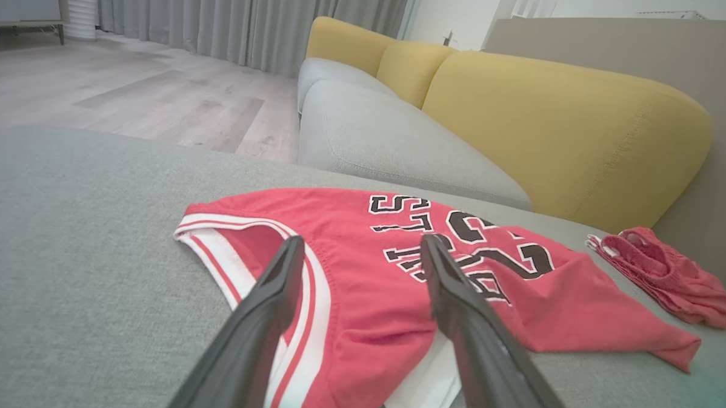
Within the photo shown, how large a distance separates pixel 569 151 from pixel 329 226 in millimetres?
748

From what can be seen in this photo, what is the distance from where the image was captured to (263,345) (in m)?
0.067

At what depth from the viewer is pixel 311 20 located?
319.5 centimetres

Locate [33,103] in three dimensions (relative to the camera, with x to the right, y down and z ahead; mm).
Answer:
(-1364, -422, 1156)

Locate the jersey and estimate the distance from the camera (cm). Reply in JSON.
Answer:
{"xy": [397, 273], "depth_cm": 20.2}

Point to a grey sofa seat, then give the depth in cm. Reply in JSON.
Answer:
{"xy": [384, 141], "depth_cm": 70.7}

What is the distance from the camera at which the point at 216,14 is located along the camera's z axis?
119.10 inches

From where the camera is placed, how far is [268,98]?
2.268 metres

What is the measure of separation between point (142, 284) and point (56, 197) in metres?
0.127

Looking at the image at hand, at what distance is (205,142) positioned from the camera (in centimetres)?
127.4

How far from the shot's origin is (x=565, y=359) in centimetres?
21.5

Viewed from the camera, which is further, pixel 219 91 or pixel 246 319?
pixel 219 91

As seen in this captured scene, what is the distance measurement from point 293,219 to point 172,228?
9.2 centimetres

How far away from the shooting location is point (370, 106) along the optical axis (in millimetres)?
1001

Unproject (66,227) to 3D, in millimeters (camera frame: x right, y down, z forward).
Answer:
(-206, 16, 195)

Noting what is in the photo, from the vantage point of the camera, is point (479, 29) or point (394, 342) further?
point (479, 29)

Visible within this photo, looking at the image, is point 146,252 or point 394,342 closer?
point 394,342

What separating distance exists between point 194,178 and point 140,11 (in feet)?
12.594

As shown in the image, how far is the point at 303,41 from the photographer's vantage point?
3.276m
